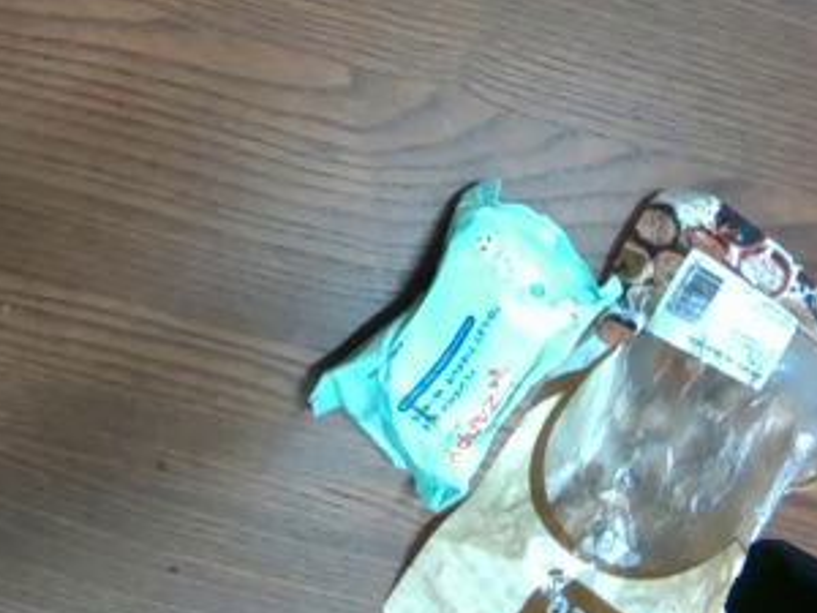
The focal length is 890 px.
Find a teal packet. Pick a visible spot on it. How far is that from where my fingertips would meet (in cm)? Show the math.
Where the fingertips would meet: pixel (301, 578), depth ≈ 9.5 cm
Teal packet: pixel (428, 385), depth ≈ 35.3 cm
Ahead = object depth − fingertip depth = 35.3 − 9.5 = 25.8 cm
Right of the fingertips ≈ 4.8 cm
Down from the fingertips ≈ 1.4 cm
Distance = √(ahead² + right² + down²) = √(25.8² + 4.8² + 1.4²) = 26.3 cm
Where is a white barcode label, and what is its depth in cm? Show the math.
Location: (720, 320)
Edge pixels: (702, 360), (747, 285)
Span in the image = √((747 − 702)² + (360 − 285)²) = 87 px
Physical span ≈ 3.7 cm
Depth = focal length × physical span / span in the image = 890 × 3.7 / 87 = 37.9 cm
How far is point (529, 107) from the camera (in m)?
0.39
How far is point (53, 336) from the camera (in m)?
0.38
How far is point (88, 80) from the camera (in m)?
0.38
